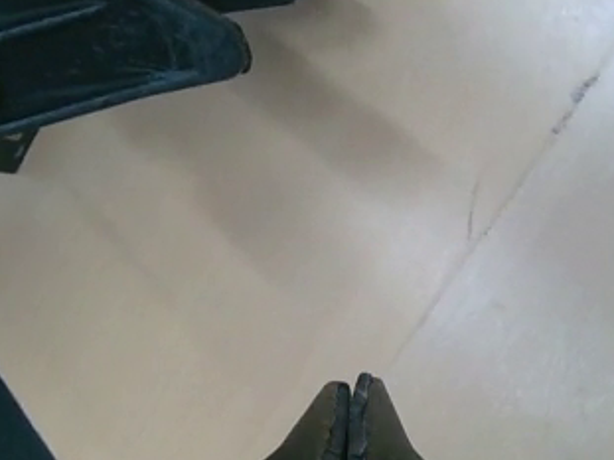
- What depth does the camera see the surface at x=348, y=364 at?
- 263 millimeters.
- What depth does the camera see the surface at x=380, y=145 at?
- 260 millimeters.
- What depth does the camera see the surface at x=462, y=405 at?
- 235 millimeters.
